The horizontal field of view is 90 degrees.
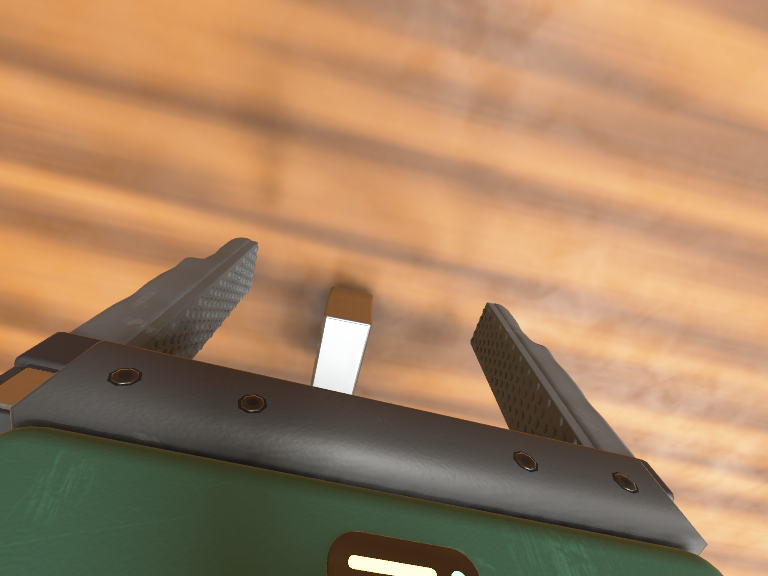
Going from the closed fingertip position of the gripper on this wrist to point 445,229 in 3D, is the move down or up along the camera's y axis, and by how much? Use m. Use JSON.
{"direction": "up", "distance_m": 0.037}

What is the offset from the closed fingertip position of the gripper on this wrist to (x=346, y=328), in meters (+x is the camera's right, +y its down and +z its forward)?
(-0.013, 0.018, 0.016)

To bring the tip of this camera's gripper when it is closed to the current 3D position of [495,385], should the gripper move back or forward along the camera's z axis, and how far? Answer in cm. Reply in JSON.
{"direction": "back", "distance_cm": 2.9}

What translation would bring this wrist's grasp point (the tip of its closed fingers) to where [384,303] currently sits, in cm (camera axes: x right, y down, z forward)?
(0.7, 0.6, 5.4)

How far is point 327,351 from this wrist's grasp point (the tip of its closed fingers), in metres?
0.045

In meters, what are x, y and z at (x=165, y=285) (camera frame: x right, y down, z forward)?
(-0.065, -0.001, 0.114)

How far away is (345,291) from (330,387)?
0.056 meters

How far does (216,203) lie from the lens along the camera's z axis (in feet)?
0.700

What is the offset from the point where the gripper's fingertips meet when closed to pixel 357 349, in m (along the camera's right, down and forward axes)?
(-0.008, 0.030, 0.022)

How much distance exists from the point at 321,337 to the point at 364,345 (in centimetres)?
2.3

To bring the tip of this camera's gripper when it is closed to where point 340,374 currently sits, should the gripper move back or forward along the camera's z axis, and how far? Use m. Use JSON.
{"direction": "forward", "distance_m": 0.030}

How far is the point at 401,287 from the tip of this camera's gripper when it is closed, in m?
0.053

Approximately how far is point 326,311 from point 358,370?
3.9cm

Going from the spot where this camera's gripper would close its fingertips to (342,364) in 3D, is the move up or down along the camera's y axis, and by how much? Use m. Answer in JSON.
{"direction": "down", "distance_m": 0.039}

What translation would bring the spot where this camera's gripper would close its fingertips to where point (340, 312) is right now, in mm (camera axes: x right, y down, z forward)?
(-16, 10, 19)

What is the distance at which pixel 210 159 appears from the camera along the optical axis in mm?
204

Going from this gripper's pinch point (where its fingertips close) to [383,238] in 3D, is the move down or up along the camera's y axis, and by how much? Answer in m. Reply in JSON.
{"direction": "up", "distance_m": 0.032}

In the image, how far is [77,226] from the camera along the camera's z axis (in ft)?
0.710

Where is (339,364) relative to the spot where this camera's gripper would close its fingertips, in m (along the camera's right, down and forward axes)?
(-0.018, 0.039, 0.027)

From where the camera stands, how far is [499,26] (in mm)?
184
